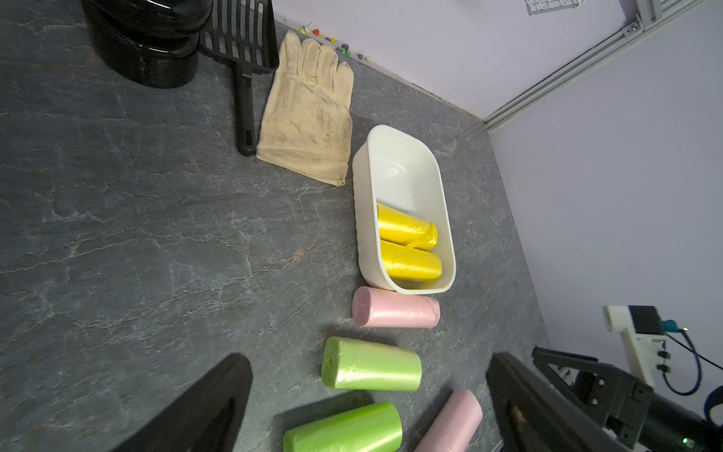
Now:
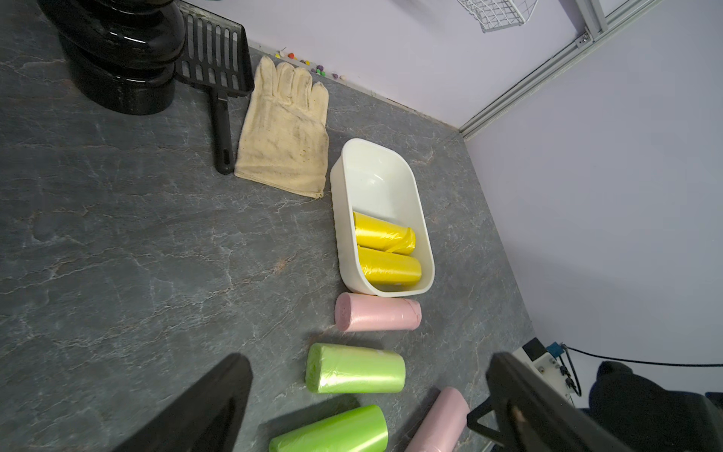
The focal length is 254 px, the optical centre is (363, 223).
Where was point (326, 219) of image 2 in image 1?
[347, 208]
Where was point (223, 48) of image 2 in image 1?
[248, 19]
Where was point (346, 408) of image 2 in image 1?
[360, 404]
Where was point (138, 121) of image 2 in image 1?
[160, 94]
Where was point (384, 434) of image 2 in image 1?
[398, 433]
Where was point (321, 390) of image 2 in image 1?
[337, 386]
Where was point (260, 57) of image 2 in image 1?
[285, 32]
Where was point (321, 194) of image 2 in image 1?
[342, 182]
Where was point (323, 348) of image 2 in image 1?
[341, 343]
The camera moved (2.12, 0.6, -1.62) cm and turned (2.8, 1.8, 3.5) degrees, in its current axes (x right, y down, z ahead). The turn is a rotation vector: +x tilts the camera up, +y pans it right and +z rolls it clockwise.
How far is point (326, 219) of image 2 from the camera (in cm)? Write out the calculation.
Same point in image 1: (347, 208)
Lens distortion: small
Without the rotation = (347, 208) rotated by (-2.8, -1.8, -3.5) degrees = (338, 222)
Shift in x = 338 − 326 = 12 px
Pixels from centre = 338 − 363 = -25 px
Depth = (focal length × move right − pixels from centre × move ahead) ÷ shift = (254 × 2.12 − (-25) × (-1.62)) ÷ 12 = (538.48 − 40.5) ÷ 12 = 497.98 ÷ 12 = 41.5 cm
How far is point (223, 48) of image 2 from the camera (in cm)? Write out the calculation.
Same point in image 1: (248, 19)
Lens distortion: small, but non-square pixels can throw off triangulation
Estimated depth ≈ 37.1 cm
